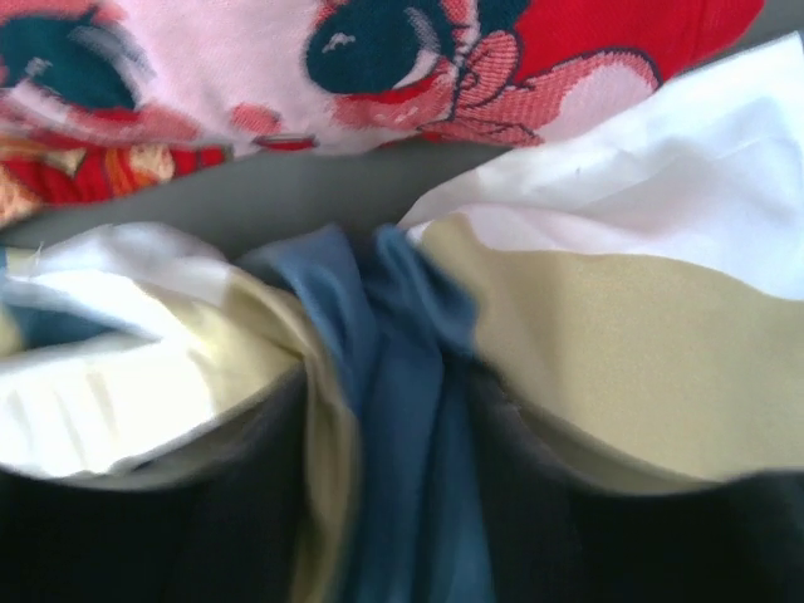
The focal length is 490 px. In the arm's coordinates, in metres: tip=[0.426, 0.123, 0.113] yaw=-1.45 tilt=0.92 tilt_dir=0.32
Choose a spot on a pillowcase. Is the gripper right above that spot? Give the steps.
Pillowcase: at (402, 366)
Where the gripper would land: (394, 370)
Offset right in the image ≈ 0.002 m
Offset up in the image ≈ 0.001 m
Image right, in the arm's axes = (cos(yaw), sin(yaw)) = (cos(-1.45), sin(-1.45)) = (0.121, -0.993)
Image up, in the arm's axes = (-sin(yaw), cos(yaw)) = (0.993, 0.121)
Move = offset right × image right + offset up × image up = 0.002 × (0.121, -0.993) + 0.001 × (0.993, 0.121) = (0.001, -0.002) m
Target = tip + move = (0.426, 0.123) + (0.001, -0.002) = (0.427, 0.121) m
Distance to move = √(0.001² + (-0.002)²) = 0.002 m
Lined up (within 0.02 m)? 0.002 < 0.02, so yes
